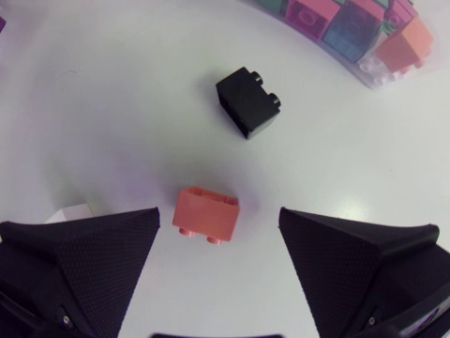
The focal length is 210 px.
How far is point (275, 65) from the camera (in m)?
0.137
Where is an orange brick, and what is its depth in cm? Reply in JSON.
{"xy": [205, 211], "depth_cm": 10.3}
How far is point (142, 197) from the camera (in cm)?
13.8
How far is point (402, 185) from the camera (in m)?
0.125
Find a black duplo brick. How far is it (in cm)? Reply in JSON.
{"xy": [249, 99], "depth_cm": 10.5}
